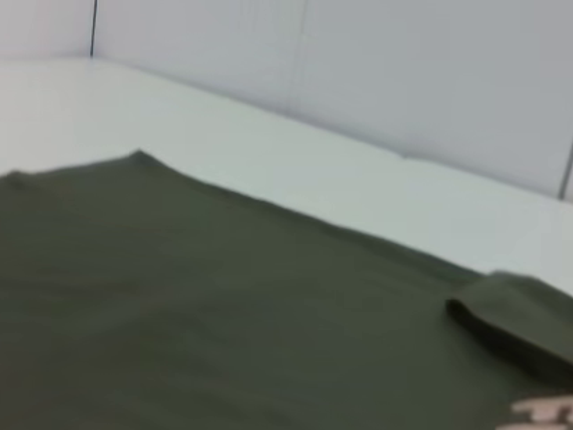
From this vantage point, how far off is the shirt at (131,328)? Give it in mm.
507 millimetres.
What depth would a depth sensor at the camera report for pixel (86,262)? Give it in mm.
588 millimetres.
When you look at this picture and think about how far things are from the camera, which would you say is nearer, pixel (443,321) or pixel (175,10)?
Pixel (443,321).
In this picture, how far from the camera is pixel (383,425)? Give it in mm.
455 millimetres.
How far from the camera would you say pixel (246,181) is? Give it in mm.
847 millimetres.
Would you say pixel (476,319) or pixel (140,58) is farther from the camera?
Pixel (140,58).
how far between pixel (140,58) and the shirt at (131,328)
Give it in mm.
872 millimetres.
